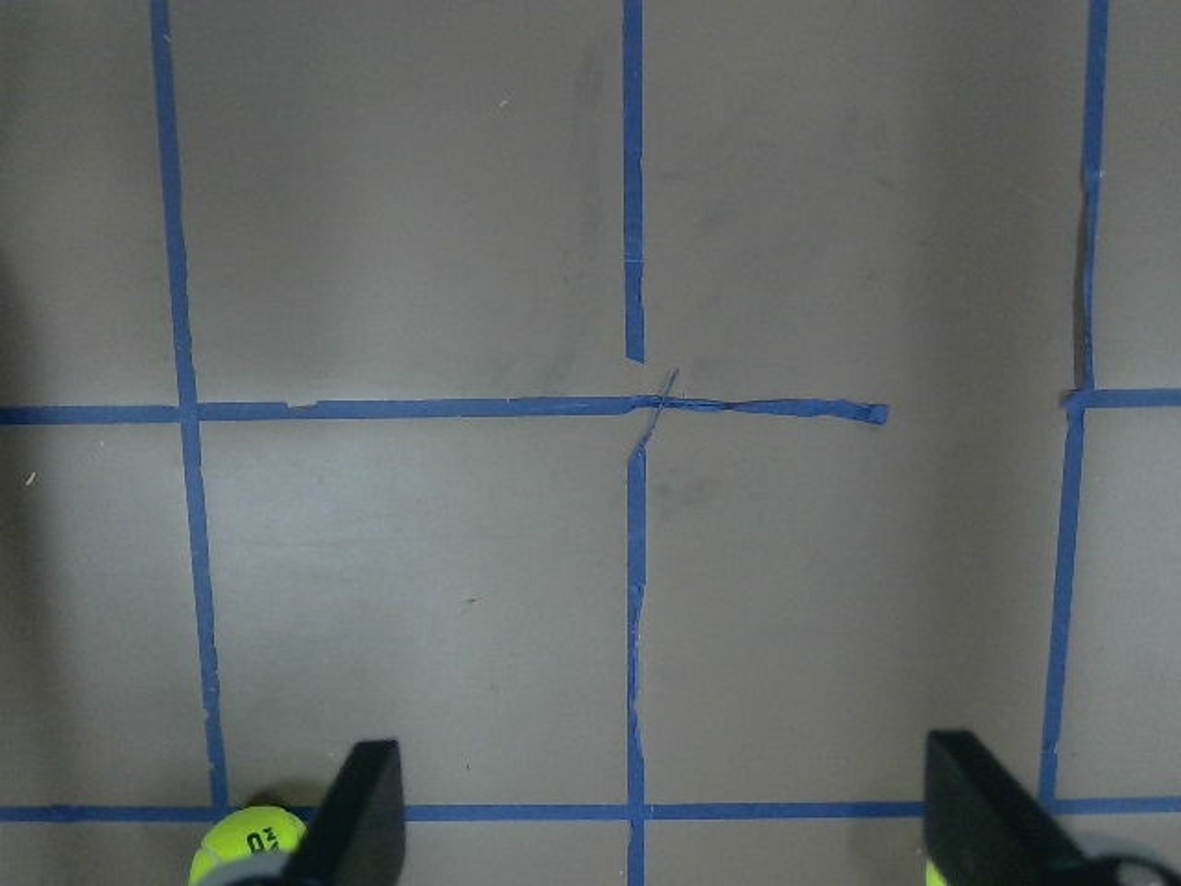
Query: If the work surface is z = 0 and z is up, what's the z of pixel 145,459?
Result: 0.0 cm.
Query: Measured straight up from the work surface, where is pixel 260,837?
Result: 4.4 cm.
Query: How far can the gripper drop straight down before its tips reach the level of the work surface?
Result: 30.9 cm.
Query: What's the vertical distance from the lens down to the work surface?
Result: 46.1 cm.
